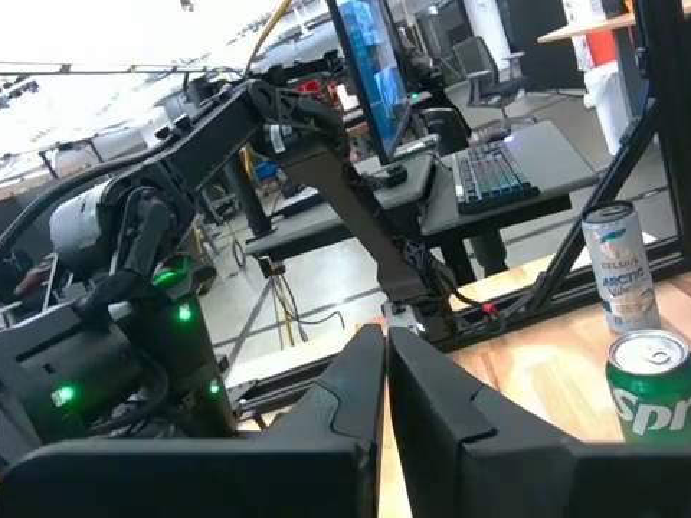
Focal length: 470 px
<question>Okay, point column 638, row 348 versus point column 660, row 98: which one's closer to the camera?</question>
<answer>The closer one is point column 638, row 348.</answer>
<question>How far is point column 127, row 340 from me, looking through this camera?</question>
<answer>Looks like 27.1 cm.</answer>
<question>depth of point column 638, row 436</question>
<answer>About 37.1 cm.</answer>
<question>How far from the camera would you say point column 668, row 258 is?</question>
<answer>Maybe 63.3 cm.</answer>
<question>Which has the larger distance to the camera, point column 544, row 200 or point column 622, row 220?</question>
<answer>Point column 544, row 200, by depth.</answer>
